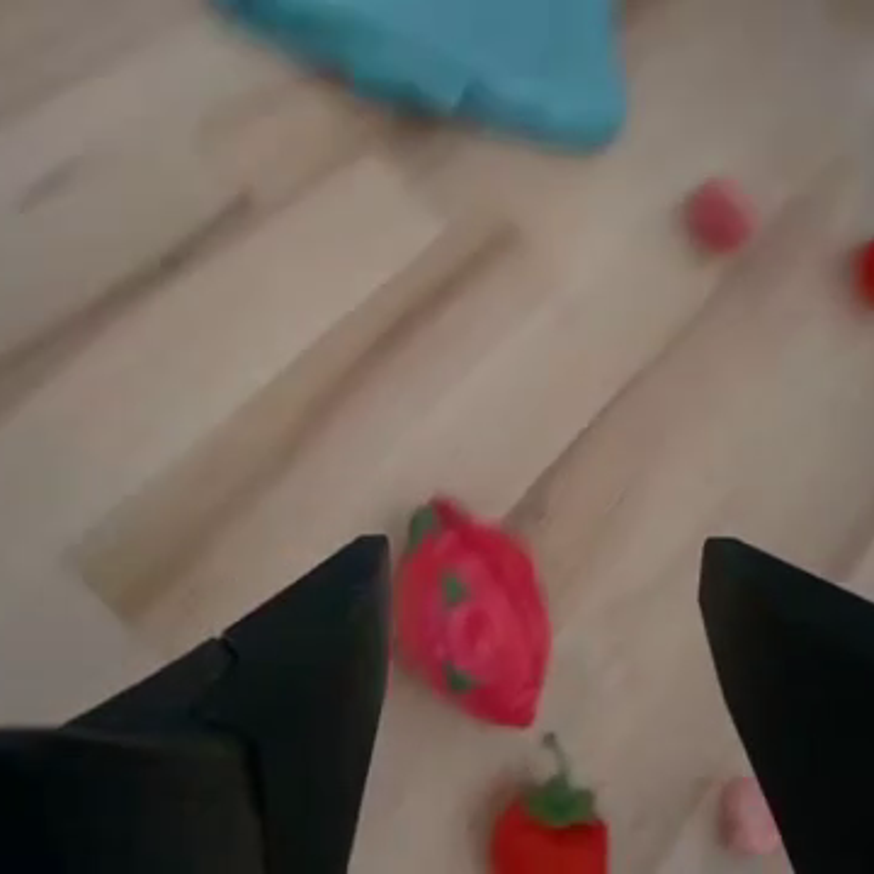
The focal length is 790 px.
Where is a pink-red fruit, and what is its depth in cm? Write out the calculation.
Pixel: (472, 605)
Edge pixels: (453, 703), (493, 526)
Apparent span = √((493 − 453)² + (703 − 526)²) = 181 px
Physical span ≈ 5.6 cm
Distance = focal length × physical span / apparent span = 790 × 5.6 / 181 = 24.4 cm
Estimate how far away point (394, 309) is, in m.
0.285
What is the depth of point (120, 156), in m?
0.255
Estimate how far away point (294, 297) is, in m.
0.272
